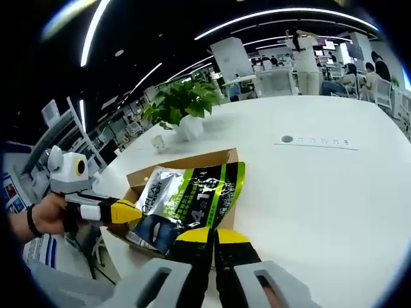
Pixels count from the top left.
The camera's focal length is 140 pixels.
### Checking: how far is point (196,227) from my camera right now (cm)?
Roughly 12.5 centimeters.

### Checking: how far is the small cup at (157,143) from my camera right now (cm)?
Roughly 68.6 centimeters.

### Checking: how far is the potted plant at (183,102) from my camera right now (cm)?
Roughly 54.3 centimeters.

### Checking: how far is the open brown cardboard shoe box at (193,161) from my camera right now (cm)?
Roughly 42.5 centimeters.

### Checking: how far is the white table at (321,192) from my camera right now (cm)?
Roughly 21.0 centimeters.

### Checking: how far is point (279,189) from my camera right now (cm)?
Roughly 26.8 centimeters.

